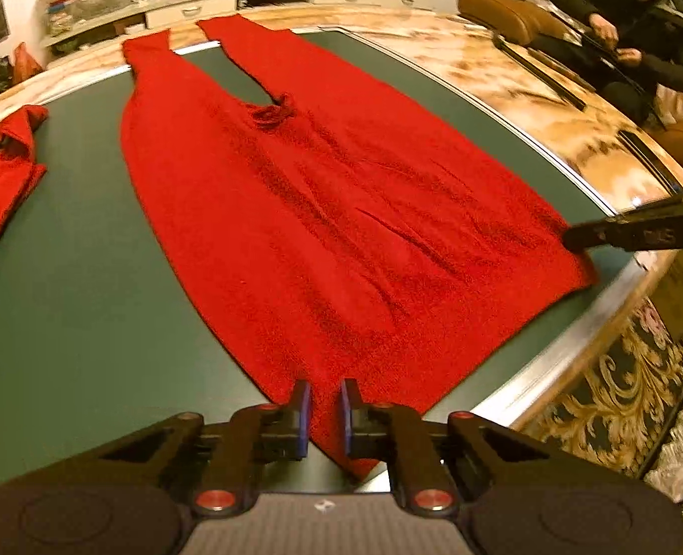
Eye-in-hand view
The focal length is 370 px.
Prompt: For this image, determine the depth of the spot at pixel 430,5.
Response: About 208.3 cm.

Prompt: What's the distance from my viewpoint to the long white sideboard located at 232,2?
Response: About 154.3 cm.

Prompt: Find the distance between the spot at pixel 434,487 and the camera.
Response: The spot at pixel 434,487 sits about 6.0 cm away.

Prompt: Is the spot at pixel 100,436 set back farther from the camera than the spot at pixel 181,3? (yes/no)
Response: No.

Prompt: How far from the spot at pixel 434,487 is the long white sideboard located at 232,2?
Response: Roughly 222.9 cm.

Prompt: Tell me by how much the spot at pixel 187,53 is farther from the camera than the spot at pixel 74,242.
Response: Estimated 22.6 cm.

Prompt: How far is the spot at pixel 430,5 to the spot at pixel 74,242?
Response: About 283.6 cm, straight-line.

